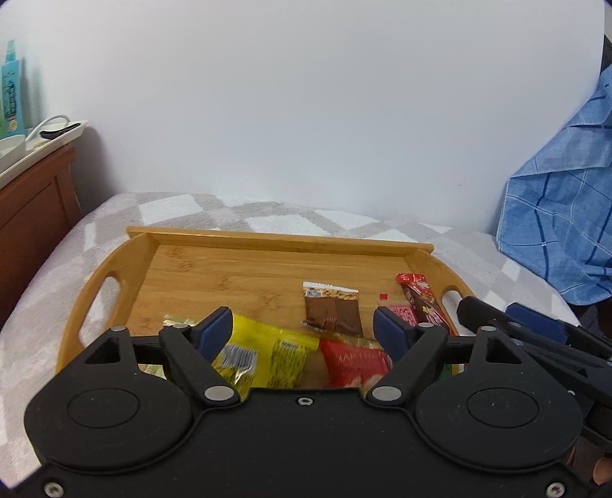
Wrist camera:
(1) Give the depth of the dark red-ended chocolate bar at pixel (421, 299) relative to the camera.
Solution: It's 0.266 m away.
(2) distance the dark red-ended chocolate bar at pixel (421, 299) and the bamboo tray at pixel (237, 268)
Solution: They're about 0.189 m apart.
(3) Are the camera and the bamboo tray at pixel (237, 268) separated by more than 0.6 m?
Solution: No
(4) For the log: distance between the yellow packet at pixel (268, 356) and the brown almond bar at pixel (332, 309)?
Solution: About 0.077 m apart.
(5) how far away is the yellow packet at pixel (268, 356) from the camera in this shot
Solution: Somewhere near 0.187 m.
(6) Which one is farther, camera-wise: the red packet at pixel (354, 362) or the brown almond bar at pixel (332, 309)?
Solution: The brown almond bar, I'd say.
